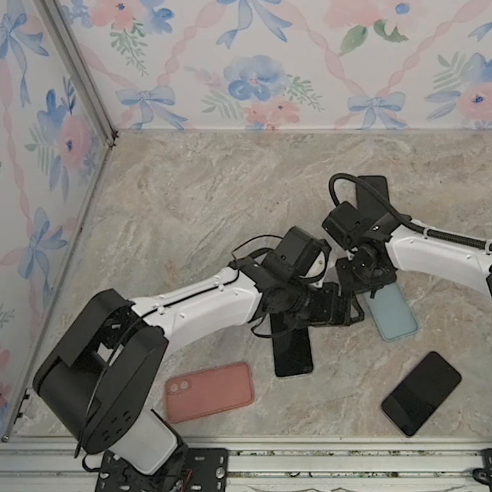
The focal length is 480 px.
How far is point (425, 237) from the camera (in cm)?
64.7
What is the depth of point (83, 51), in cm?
107.9
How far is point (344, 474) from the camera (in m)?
0.77
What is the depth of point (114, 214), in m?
1.08
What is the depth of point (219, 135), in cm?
123.3
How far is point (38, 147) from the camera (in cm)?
97.1
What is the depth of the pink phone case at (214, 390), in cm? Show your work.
Actual size ≈ 13.4 cm
Opposite edges: (176, 399), (253, 380)
Size in the image = √((253 − 176)² + (399 − 380)²) = 79 px
Distance = focal length × actual size / size in the image = 480 × 13.4 / 79 = 81.4 cm
